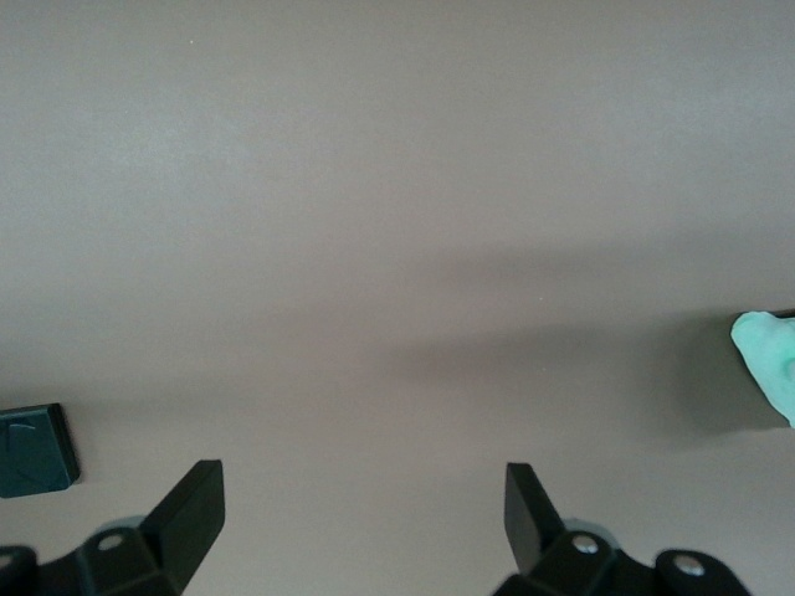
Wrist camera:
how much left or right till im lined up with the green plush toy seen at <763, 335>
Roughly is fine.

Right by 33 cm

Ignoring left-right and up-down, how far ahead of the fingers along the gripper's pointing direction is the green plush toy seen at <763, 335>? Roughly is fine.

25 cm

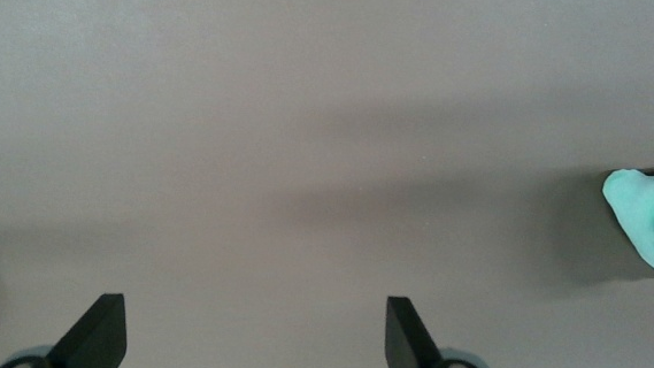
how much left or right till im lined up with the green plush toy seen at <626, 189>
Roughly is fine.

Right by 34 cm

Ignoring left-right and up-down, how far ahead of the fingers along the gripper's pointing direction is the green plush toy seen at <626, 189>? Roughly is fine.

25 cm

